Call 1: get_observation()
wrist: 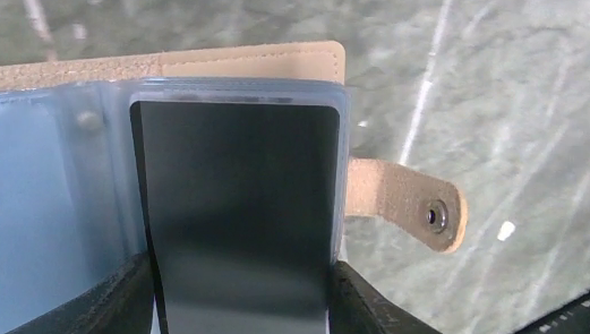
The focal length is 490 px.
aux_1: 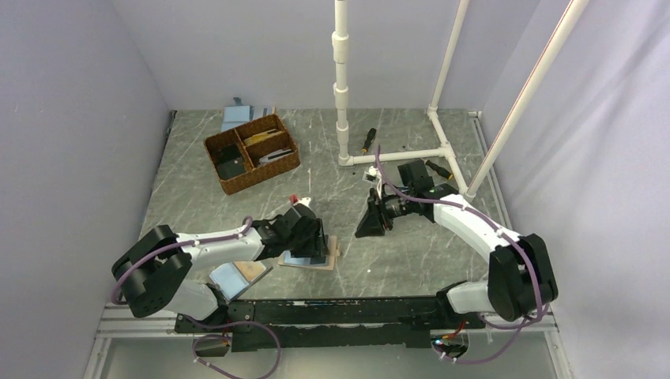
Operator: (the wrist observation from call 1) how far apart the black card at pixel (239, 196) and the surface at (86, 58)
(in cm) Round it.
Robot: about 5 cm
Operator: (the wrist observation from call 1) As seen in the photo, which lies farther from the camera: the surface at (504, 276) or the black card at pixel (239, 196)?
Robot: the surface at (504, 276)
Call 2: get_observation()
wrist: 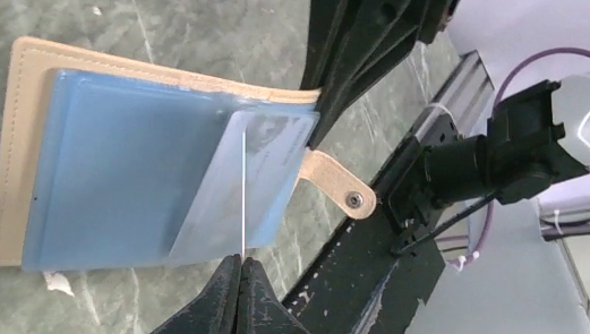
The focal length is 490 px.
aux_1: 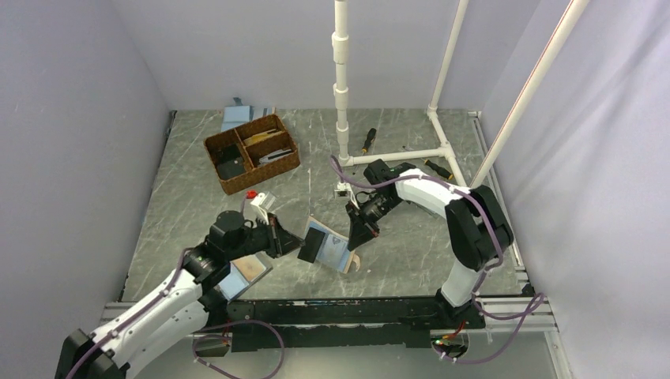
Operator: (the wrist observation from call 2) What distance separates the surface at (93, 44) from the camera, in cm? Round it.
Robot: about 28 cm
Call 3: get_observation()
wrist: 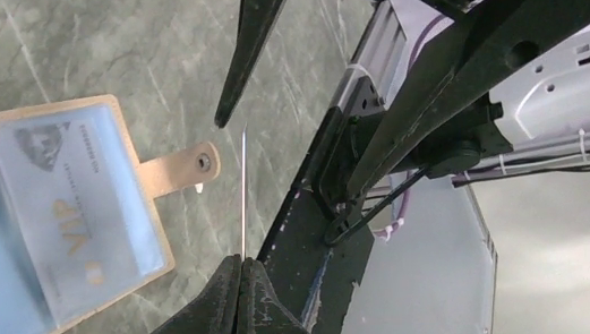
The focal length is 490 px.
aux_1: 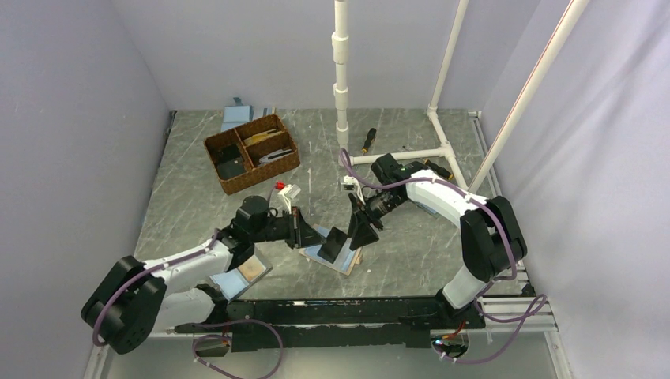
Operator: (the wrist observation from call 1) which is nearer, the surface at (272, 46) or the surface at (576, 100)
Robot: the surface at (272, 46)
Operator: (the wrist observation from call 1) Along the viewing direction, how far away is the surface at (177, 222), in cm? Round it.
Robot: about 13 cm
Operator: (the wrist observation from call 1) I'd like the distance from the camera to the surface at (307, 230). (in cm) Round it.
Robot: about 13 cm
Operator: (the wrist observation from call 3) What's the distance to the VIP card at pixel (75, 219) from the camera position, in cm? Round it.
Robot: about 23 cm
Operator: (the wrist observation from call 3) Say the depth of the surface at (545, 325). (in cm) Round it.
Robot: about 134 cm
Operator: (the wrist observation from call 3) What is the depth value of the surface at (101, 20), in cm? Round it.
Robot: about 28 cm
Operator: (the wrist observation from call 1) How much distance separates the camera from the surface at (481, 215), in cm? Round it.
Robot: about 23 cm
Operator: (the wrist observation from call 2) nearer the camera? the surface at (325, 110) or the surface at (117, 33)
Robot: the surface at (325, 110)
